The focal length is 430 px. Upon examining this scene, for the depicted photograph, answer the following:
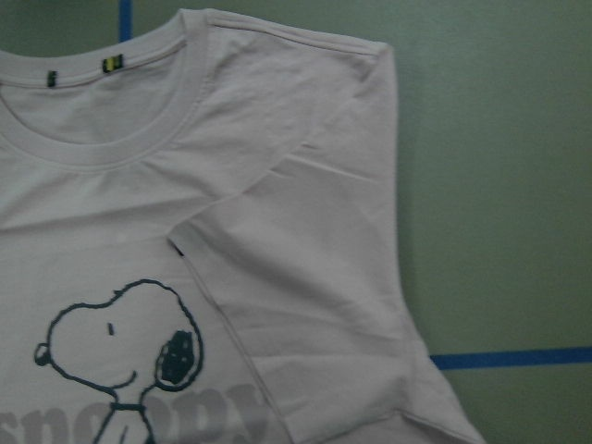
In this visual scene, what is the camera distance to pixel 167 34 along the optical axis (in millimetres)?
321

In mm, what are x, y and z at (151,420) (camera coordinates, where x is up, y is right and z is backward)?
(-135, -99, -288)

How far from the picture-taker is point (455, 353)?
0.28 metres

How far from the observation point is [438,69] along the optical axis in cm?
29.8

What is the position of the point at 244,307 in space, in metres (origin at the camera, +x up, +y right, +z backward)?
(-0.059, -0.036, -0.290)

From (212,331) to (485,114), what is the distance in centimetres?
23.8

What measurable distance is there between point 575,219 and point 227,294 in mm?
235

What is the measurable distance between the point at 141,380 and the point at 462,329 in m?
0.22

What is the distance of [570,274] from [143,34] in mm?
344

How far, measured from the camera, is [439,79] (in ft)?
0.97

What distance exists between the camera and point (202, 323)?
29.3cm

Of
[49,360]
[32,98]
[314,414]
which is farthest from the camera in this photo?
[32,98]

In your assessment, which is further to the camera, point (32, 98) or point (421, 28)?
point (32, 98)

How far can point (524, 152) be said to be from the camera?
0.29 m

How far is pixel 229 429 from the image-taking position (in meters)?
0.28

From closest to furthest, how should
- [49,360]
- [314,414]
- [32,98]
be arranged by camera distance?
[314,414]
[49,360]
[32,98]

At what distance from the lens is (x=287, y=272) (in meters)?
0.29

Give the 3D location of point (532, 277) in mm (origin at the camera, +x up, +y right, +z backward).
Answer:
(-37, 152, -276)

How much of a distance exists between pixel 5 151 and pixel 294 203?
225mm

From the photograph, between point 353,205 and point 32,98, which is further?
point 32,98

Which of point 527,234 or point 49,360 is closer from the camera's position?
point 527,234

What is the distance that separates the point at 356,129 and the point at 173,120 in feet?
0.44

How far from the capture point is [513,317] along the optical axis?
27.5 centimetres
